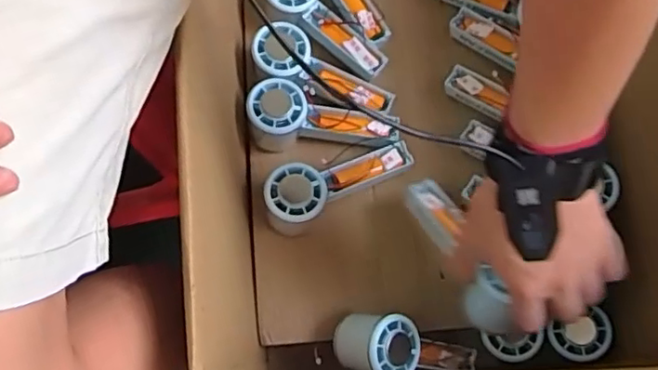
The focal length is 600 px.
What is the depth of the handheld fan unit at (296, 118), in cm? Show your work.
Edge pixels: (254, 141), (398, 133)
Actual span: about 14.7 cm
Apparent span = sqrt((398 - 254)^2 + (141 - 133)^2) = 144 px
Depth = focal length * actual span / apparent span = 600 * 14.7 / 144 = 61.2 cm
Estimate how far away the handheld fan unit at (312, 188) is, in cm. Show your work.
Edge pixels: (268, 222), (403, 141)
Actual span: about 15.2 cm
Apparent span = sqrt((403 - 268)^2 + (222 - 141)^2) = 157 px
Depth = focal length * actual span / apparent span = 600 * 15.2 / 157 = 58.1 cm
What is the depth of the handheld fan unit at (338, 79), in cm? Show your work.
Edge pixels: (253, 38), (394, 97)
Actual span: about 15.5 cm
Apparent span = sqrt((394 - 253)^2 + (97 - 38)^2) = 153 px
Depth = focal length * actual span / apparent span = 600 * 15.5 / 153 = 60.8 cm
